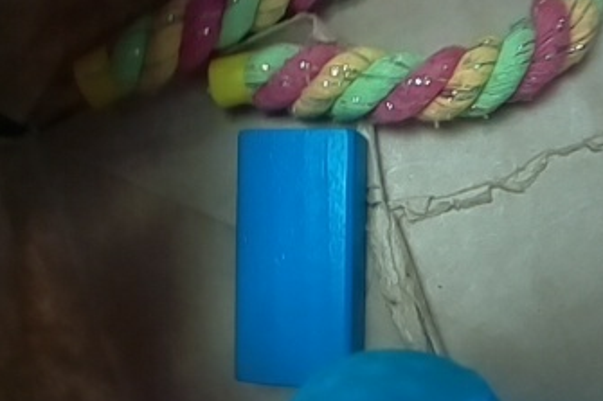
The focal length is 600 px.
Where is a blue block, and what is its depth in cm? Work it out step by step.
Location: (303, 254)
Opposite edges: (238, 257), (366, 257)
Size in pixels = 366 - 238 = 128 px
Physical size ≈ 3.1 cm
Distance = focal length * physical size / size in pixels = 600 * 3.1 / 128 = 14.5 cm
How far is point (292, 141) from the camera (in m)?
0.142
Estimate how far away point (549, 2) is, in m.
0.139
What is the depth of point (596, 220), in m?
0.149
